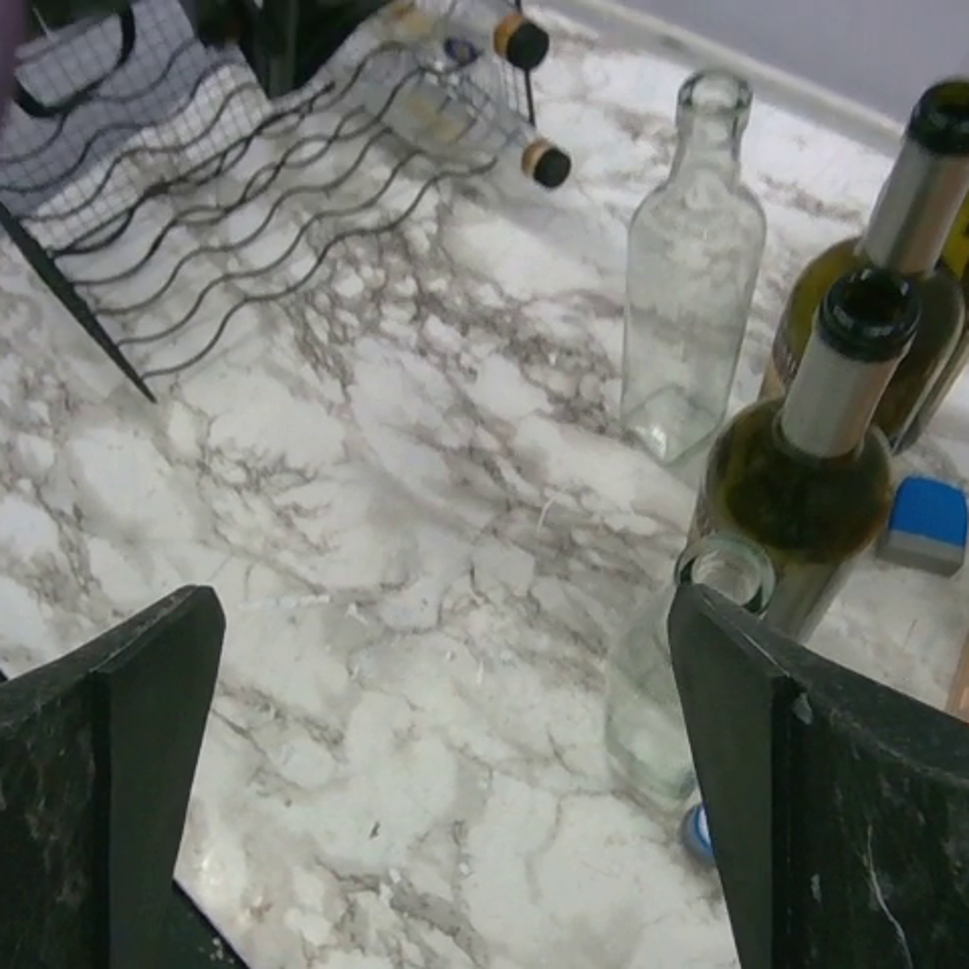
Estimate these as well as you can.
How much distance separates the camera from the wine bottle at (798, 489)? Approximately 326 millimetres
Can you estimate how far the wine bottle at (798, 489) is from the black cap at (869, 311)? Approximately 83 millimetres
To grasp the black cap at (869, 311), what opening width is needed? Approximately 27 millimetres
What distance is the black cap at (869, 311) from the camera at? Approximately 262 millimetres
